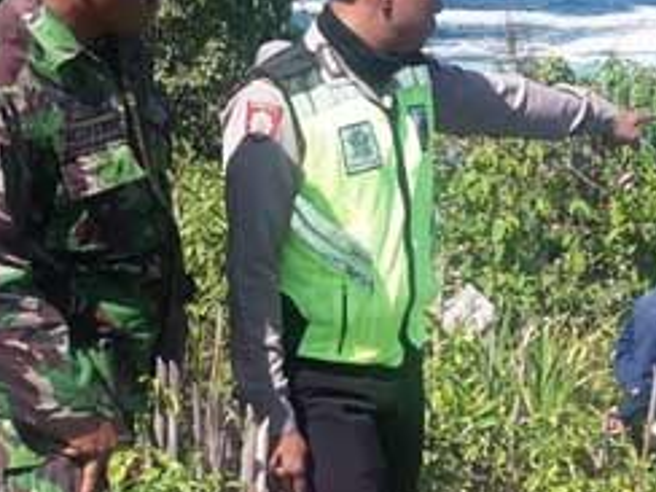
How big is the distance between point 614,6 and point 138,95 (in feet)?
112

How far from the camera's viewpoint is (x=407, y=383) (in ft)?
11.3

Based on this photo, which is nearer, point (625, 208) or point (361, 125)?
point (361, 125)

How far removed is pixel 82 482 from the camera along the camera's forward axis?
3.09 meters

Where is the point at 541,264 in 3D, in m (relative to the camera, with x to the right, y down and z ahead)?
(0.89, 0.08, 7.61)

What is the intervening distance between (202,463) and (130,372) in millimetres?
796

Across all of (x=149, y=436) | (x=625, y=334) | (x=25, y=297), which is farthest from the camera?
(x=625, y=334)

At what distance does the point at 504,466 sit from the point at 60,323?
1.43 meters

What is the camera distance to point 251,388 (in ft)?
10.9

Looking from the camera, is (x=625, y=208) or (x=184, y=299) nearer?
(x=184, y=299)

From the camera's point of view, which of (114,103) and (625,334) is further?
(625,334)

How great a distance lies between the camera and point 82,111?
3098mm

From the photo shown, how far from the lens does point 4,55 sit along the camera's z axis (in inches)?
119

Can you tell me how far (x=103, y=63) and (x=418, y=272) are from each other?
720 mm

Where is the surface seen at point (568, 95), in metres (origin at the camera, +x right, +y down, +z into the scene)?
(0.53, -0.33, 3.97)

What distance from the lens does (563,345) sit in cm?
687

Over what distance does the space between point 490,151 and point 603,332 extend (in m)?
0.88

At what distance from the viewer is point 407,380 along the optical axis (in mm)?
3455

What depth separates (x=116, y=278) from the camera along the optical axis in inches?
127

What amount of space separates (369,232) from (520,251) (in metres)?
4.19

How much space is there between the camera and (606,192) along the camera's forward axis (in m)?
7.61

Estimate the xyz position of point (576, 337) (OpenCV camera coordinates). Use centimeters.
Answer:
(99, 36, 729)

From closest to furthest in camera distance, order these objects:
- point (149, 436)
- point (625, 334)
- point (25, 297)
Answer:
point (25, 297), point (149, 436), point (625, 334)
